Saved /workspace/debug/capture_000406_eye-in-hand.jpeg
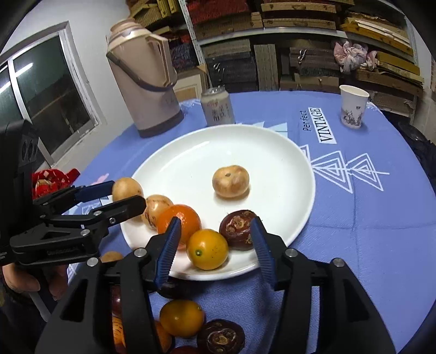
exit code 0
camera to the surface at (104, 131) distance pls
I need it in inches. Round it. 46
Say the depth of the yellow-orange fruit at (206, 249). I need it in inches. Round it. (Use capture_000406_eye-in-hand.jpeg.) 5
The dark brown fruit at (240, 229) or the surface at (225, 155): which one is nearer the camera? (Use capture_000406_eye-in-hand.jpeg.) dark brown fruit at (240, 229)
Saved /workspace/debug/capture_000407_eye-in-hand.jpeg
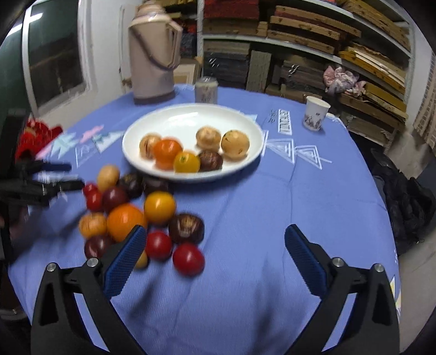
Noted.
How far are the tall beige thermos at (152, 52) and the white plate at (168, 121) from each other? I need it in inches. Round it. 11
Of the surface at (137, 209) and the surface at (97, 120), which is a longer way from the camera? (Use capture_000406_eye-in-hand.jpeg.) surface at (97, 120)
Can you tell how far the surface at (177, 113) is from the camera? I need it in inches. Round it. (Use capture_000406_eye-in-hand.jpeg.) 18
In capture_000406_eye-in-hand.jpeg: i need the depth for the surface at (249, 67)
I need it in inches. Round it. 41
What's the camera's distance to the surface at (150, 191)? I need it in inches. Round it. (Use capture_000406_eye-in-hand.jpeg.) 10
